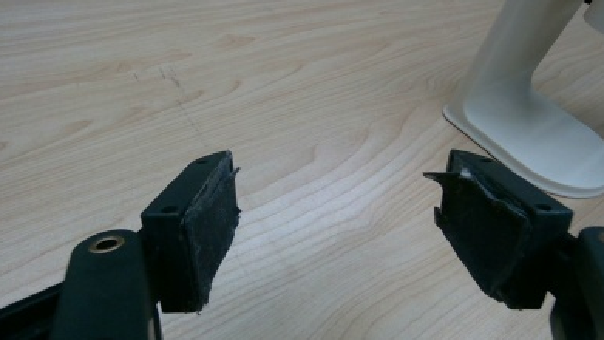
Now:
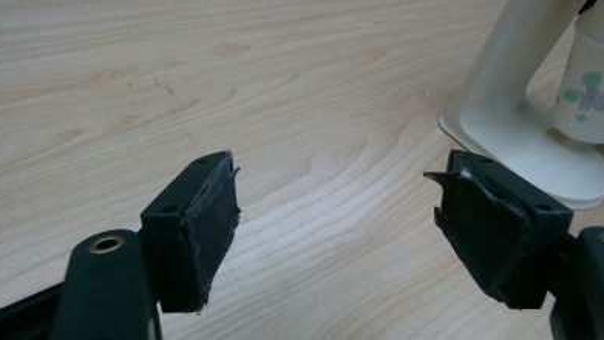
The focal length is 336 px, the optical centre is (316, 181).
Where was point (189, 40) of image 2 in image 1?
[194, 33]
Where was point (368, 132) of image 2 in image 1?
[372, 122]
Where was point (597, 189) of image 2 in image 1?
[602, 177]
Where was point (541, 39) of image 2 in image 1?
[546, 26]
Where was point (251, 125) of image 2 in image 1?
[255, 116]
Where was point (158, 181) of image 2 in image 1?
[165, 170]
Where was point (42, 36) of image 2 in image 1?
[50, 30]
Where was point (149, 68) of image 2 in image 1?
[155, 61]
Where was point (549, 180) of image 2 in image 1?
[553, 168]
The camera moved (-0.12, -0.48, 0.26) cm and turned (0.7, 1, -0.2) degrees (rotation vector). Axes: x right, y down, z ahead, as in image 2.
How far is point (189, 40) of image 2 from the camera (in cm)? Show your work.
Same point in image 1: (194, 33)
Lens distortion: small
Without the rotation = (194, 33) rotated by (-0.7, -1, 0.2) degrees = (189, 36)
Parallax in y = 36 - 40 = -4 px, too small to triangulate
Estimated depth: about 32.4 cm
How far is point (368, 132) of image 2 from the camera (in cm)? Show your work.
Same point in image 1: (372, 122)
Lens distortion: small
Without the rotation = (372, 122) rotated by (-0.7, -1, 0.2) degrees = (366, 127)
Parallax in y = 127 - 132 = -5 px, too small to triangulate
Estimated depth: about 27.3 cm
